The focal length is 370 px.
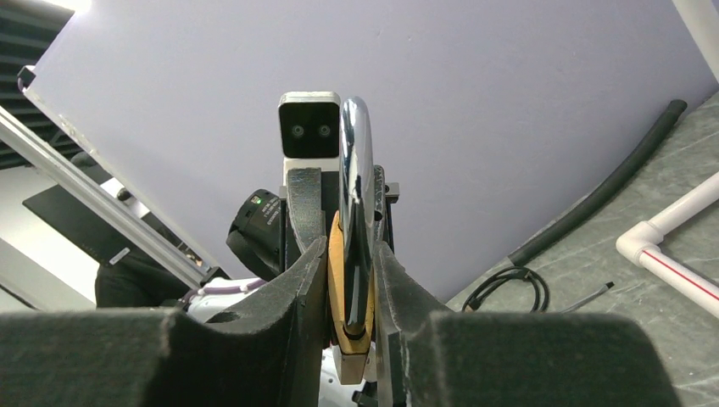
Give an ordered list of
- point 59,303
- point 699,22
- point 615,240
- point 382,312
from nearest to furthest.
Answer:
point 382,312
point 699,22
point 615,240
point 59,303

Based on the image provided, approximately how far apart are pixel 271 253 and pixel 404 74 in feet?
1.462

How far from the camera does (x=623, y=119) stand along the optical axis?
2.111 feet

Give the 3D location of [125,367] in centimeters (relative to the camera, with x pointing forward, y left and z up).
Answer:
(3.0, 2.0, -1.4)

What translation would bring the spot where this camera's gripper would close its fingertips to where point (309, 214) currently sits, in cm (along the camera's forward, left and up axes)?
(6.0, 2.7, 1.2)

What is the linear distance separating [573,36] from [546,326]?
717mm

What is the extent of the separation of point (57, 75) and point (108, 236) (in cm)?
32.7

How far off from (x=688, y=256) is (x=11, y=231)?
12.553 feet

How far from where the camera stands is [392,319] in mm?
73

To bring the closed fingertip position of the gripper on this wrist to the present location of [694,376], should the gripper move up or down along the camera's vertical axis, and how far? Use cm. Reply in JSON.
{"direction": "down", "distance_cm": 14.8}

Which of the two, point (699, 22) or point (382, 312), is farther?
point (699, 22)

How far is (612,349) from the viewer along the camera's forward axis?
31 mm

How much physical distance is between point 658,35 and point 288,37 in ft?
2.020

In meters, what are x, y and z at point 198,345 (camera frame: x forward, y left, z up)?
(0.035, 0.016, -0.014)

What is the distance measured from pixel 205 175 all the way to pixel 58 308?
9.410ft

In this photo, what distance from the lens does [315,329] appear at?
85 mm

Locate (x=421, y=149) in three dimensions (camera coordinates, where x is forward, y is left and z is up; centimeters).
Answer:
(66.9, -10.1, 9.5)

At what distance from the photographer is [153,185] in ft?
2.420

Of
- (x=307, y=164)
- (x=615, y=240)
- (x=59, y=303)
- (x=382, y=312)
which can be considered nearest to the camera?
(x=382, y=312)

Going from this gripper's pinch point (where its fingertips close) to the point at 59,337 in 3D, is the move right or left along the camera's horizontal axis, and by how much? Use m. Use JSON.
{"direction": "left", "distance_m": 0.021}

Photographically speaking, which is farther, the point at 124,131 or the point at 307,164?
the point at 124,131

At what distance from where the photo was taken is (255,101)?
668mm

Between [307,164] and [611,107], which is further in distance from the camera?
[611,107]

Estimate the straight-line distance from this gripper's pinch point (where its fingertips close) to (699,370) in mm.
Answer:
407

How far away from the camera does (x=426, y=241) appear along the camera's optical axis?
0.723 meters

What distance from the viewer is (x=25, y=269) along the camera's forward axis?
2.651 m

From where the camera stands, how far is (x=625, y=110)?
63.9 cm
